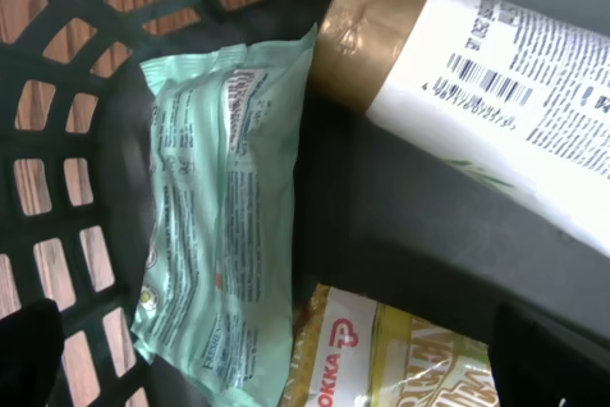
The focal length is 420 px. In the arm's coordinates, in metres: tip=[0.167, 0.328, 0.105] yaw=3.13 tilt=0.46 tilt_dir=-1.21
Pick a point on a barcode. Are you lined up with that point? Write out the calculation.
Barcode: at (473, 73)
Going straight down, the gripper lands at: (290, 273)
Error right in the picture ≈ 0.054 m
Error up in the picture ≈ 0.065 m
Picture right, in the arm's axes = (cos(yaw), sin(yaw)) = (cos(3.13), sin(3.13)) = (-1.000, 0.012)
Picture up, in the arm's axes = (-sin(yaw), cos(yaw)) = (-0.012, -1.000)
Move = error right × picture right + error up × picture up = 0.054 × (-1.000, 0.012) + 0.065 × (-0.012, -1.000) = (-0.055, -0.064) m
Target = tip + move = (0.167, 0.328) + (-0.055, -0.064) = (0.112, 0.264) m
Distance to move = √((-0.055)² + (-0.064)²) = 0.084 m
Lined up (within 0.02 m)? 0.084 ≥ 0.02, so no
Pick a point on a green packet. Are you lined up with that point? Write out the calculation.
Green packet: at (214, 315)
Going straight down, the gripper lands at: (290, 273)
Error right in the picture ≈ -0.027 m
Error up in the picture ≈ -0.017 m
Picture right, in the arm's axes = (cos(yaw), sin(yaw)) = (cos(3.13), sin(3.13)) = (-1.000, 0.012)
Picture up, in the arm's axes = (-sin(yaw), cos(yaw)) = (-0.012, -1.000)
Move = error right × picture right + error up × picture up = -0.027 × (-1.000, 0.012) + (-0.017) × (-0.012, -1.000) = (0.027, 0.017) m
Target = tip + move = (0.167, 0.328) + (0.027, 0.017) = (0.194, 0.345) m
Distance to move = √(0.027² + 0.017²) = 0.032 m
Lined up (within 0.02 m)? 0.032 ≥ 0.02, so no
